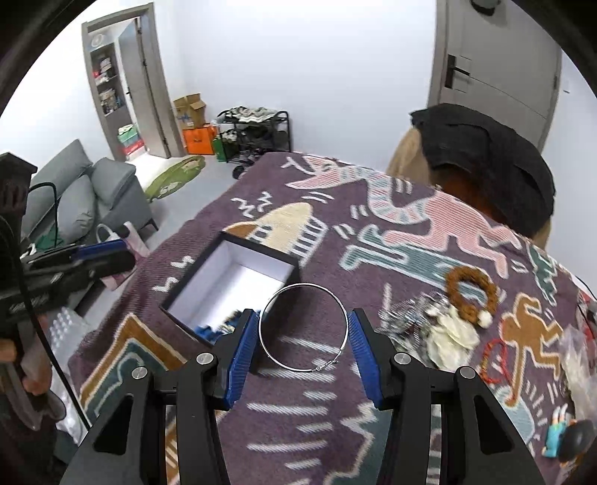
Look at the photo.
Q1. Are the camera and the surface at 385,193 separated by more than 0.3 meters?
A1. yes

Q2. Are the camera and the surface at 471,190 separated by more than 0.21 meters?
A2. yes

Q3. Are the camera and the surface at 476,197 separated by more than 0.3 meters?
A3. yes

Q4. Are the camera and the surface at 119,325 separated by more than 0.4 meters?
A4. no

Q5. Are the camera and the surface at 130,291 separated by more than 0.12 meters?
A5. yes

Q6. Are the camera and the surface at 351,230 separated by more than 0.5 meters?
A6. no

